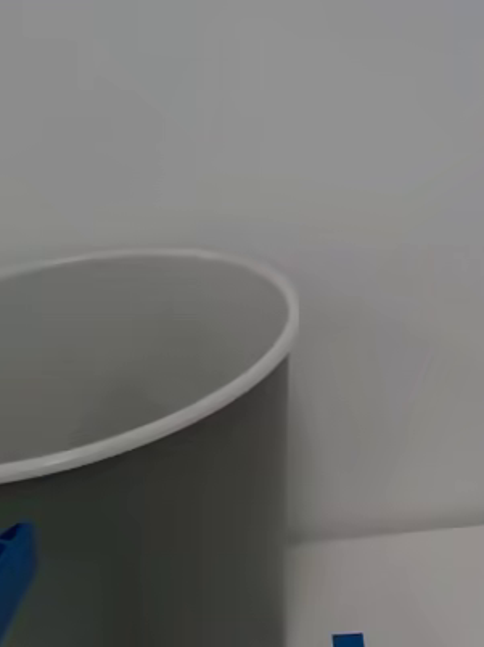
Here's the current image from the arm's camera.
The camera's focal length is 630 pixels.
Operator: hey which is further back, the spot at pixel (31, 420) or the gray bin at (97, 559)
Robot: spot at pixel (31, 420)
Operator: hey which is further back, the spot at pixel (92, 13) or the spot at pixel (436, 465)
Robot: spot at pixel (436, 465)
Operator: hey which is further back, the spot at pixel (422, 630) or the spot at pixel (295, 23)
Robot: spot at pixel (422, 630)
